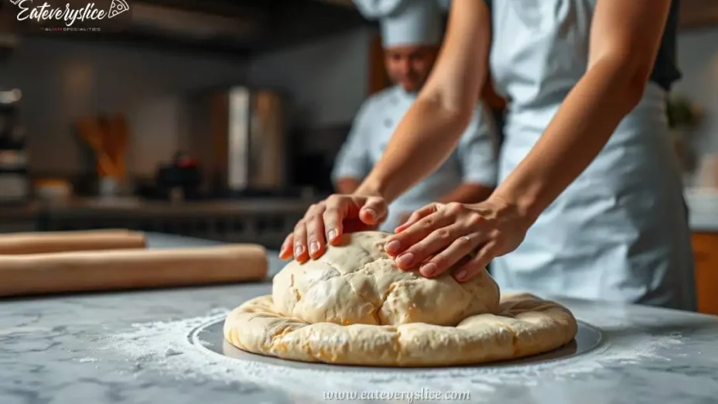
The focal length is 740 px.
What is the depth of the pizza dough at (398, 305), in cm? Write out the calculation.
Opposite edges: (225, 321), (576, 321)
Actual span ≈ 36.5 cm
Apparent span = 576 - 225 = 351 px
Depth = focal length × actual span / apparent span = 740 × 36.5 / 351 = 77.0 cm
